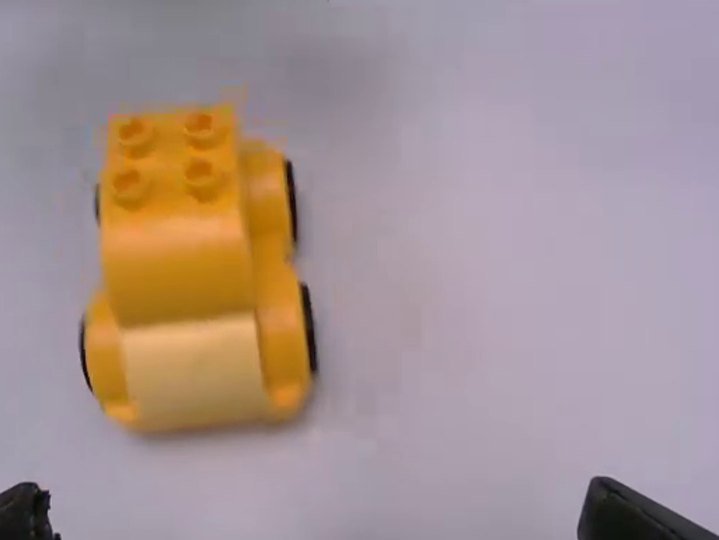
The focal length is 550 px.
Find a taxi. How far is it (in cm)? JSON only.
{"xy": [191, 268], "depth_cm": 12.6}
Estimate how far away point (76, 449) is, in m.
0.15
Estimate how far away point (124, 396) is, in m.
0.14
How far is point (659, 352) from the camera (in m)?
0.17
